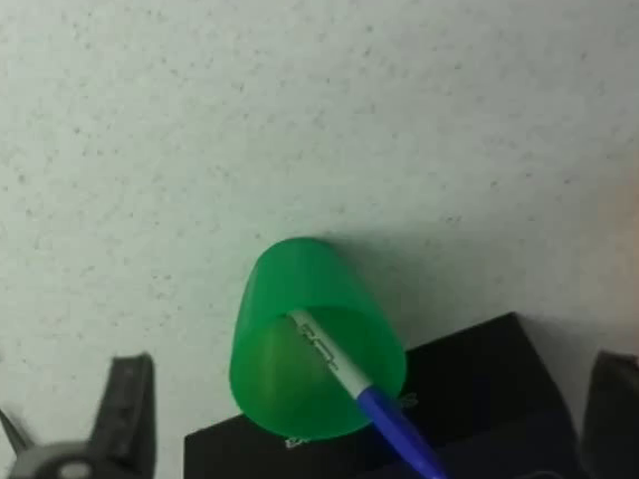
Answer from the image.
From the viewpoint of this photo, the spot at x=549, y=428 is 39.2 cm away.
From the look of it, the spot at x=449, y=134 is 39.9 cm from the camera.
Relative to the camera, the spot at x=469, y=366 sits at a depth of 43.0 cm.
The estimated depth of the spot at x=288, y=319 from the camera is 42.3 cm.
The spot at x=530, y=53 lies at roughly 38.4 cm from the camera.
